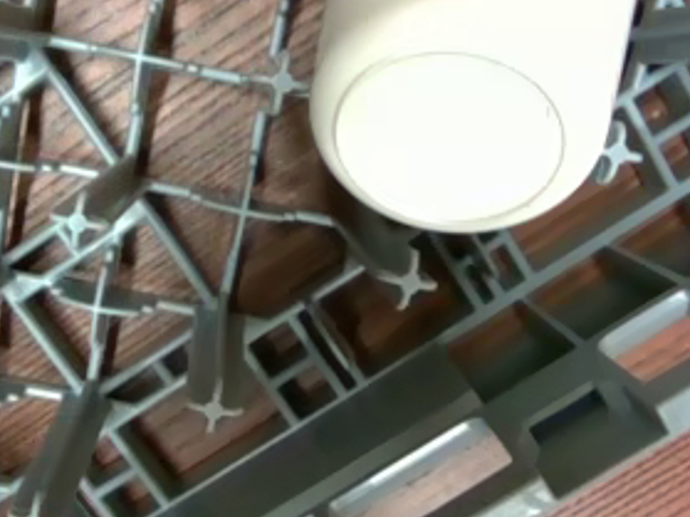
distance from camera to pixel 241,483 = 0.258 m
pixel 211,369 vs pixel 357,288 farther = pixel 357,288
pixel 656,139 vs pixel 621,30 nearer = pixel 621,30
